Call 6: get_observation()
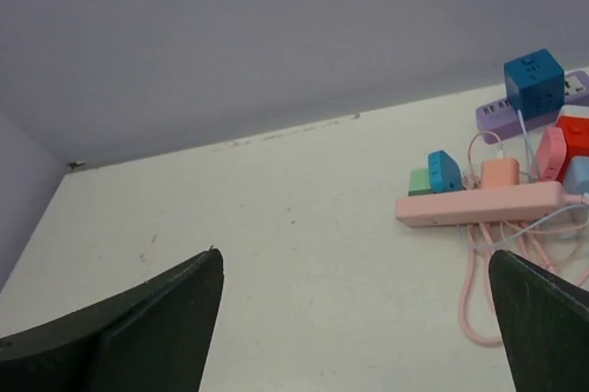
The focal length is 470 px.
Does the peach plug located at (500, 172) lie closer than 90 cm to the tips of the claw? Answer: yes
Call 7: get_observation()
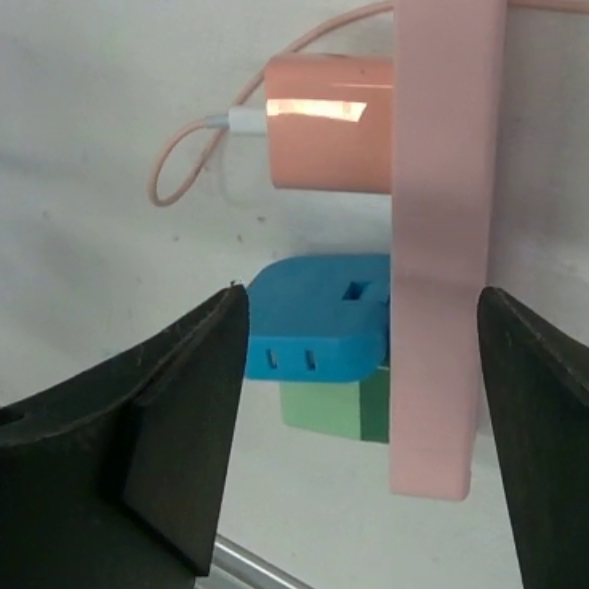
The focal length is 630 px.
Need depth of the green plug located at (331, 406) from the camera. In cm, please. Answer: 22.7 cm
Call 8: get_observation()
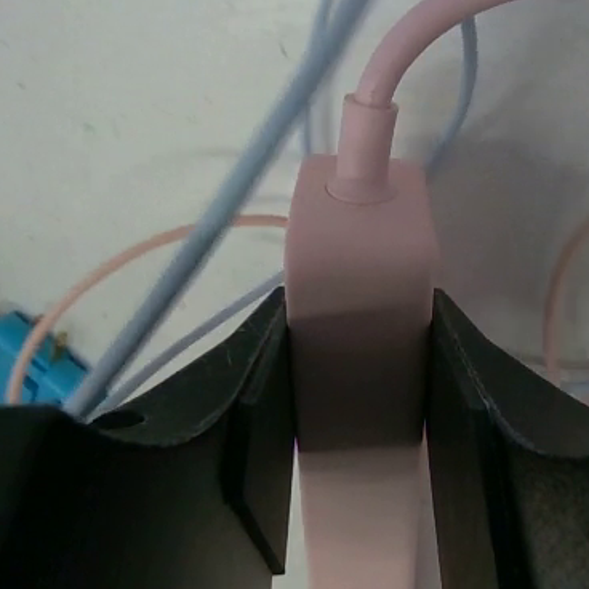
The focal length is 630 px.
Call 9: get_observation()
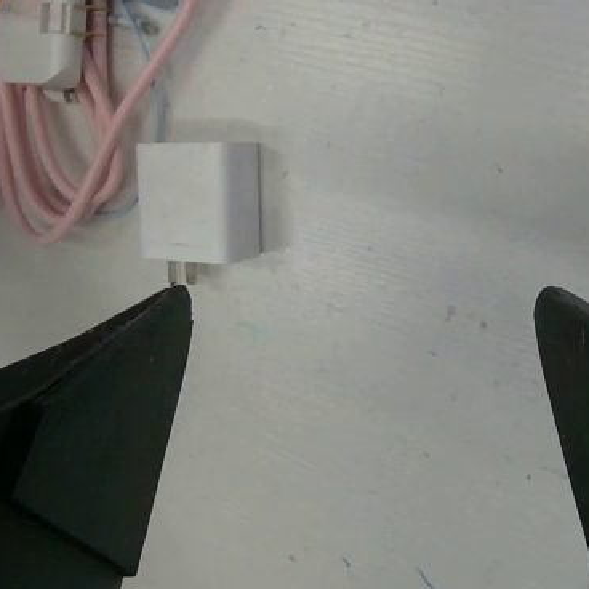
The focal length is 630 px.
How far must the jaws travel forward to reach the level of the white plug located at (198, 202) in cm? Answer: 10.9 cm
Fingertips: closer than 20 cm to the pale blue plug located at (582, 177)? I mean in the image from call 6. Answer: no
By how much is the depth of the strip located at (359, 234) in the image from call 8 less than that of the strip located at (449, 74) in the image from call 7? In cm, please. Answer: 4.9 cm
